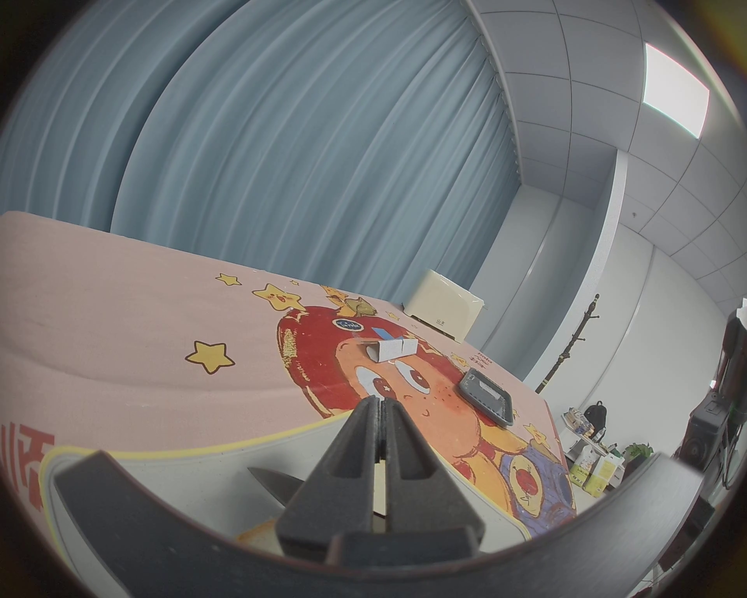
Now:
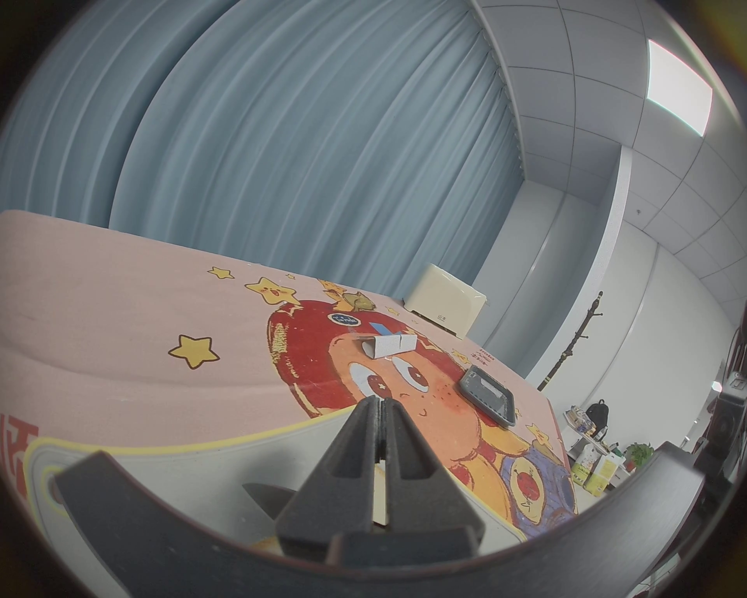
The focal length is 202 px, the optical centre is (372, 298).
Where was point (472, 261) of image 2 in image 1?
[470, 266]
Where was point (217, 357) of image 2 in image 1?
[233, 363]
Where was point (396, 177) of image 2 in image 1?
[394, 183]
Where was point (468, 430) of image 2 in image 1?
[468, 429]
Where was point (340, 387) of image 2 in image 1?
[349, 389]
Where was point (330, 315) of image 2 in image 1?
[335, 321]
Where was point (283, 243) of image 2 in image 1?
[283, 248]
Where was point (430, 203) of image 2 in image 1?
[428, 209]
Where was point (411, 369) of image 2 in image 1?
[413, 372]
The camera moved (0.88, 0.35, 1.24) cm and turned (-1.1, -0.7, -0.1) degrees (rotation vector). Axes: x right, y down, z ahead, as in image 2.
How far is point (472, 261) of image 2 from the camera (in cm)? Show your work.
Match in image 1: (470, 266)
Lens distortion: too large to triangulate
Depth ≈ 236.7 cm
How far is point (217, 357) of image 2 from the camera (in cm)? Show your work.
Match in image 1: (233, 363)
Lens distortion: too large to triangulate
Depth ≈ 13.1 cm
